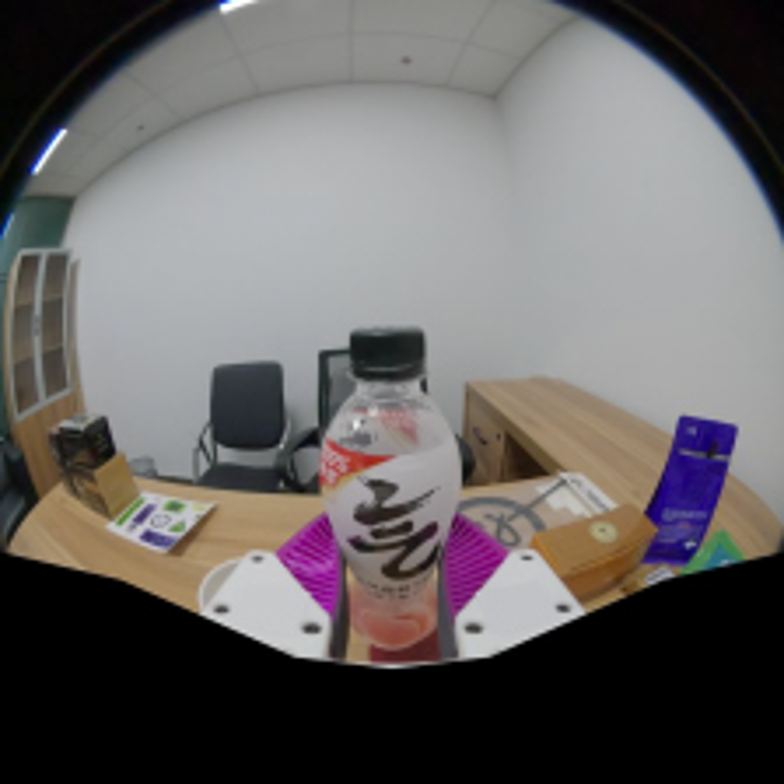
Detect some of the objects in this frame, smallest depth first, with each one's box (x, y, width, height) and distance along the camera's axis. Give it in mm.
white cup: [200, 560, 38, 52], 194 mm
black office chair: [276, 350, 200, 144], 1166 mm
black office chair: [192, 360, 95, 134], 1252 mm

